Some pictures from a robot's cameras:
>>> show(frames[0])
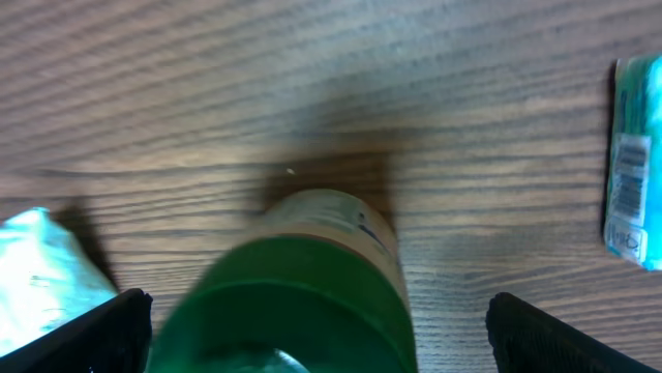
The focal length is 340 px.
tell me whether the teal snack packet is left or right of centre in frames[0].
right
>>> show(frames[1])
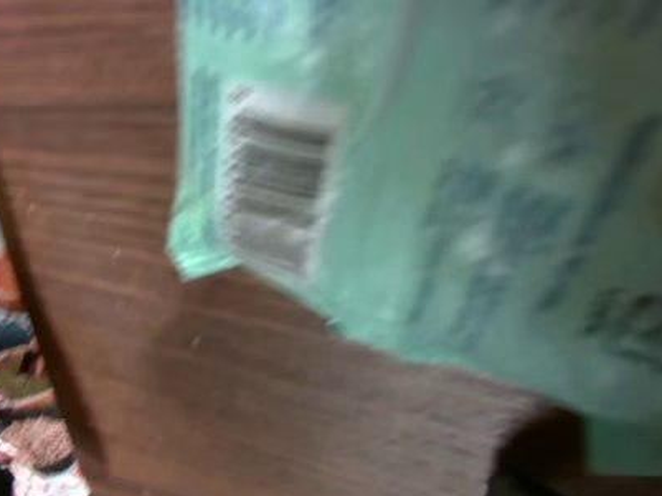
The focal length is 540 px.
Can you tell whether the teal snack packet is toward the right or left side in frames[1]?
right
